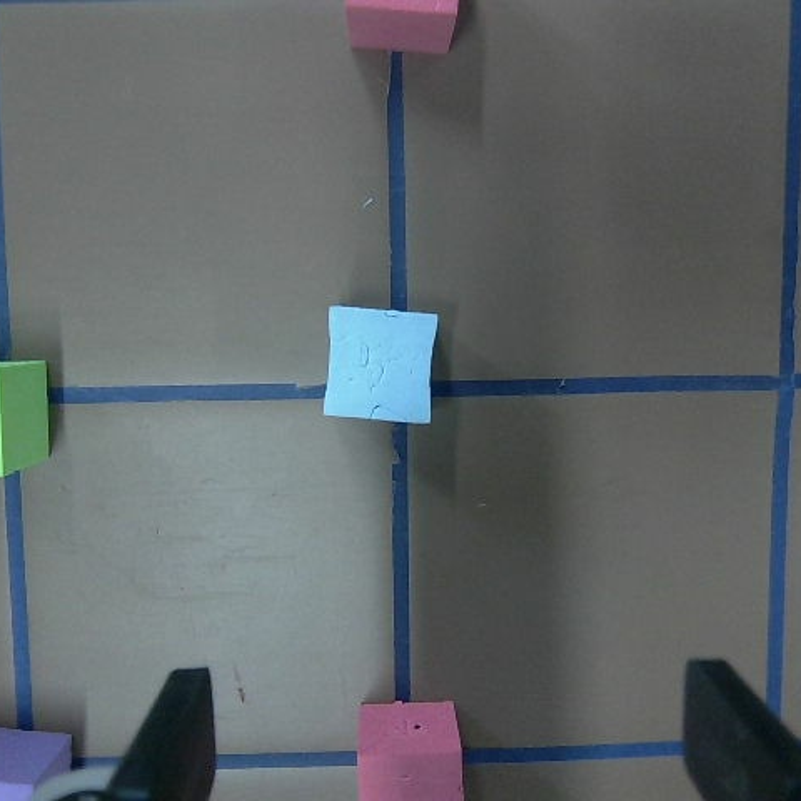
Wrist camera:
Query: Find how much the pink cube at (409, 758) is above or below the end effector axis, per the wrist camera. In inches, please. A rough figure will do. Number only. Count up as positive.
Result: -7
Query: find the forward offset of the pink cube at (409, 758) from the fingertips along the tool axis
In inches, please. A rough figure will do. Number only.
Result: 10
